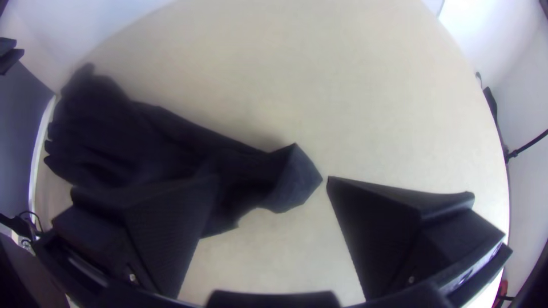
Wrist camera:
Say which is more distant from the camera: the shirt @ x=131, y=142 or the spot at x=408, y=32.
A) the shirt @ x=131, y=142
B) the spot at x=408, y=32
B
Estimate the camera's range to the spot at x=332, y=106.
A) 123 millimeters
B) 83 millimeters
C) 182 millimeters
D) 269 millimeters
C
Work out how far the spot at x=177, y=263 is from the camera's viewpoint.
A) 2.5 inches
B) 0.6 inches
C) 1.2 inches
A
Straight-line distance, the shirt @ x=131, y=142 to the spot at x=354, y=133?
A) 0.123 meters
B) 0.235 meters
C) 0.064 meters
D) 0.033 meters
B
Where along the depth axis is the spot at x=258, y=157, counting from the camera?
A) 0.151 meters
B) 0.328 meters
A
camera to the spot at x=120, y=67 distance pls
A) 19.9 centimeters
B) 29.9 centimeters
B
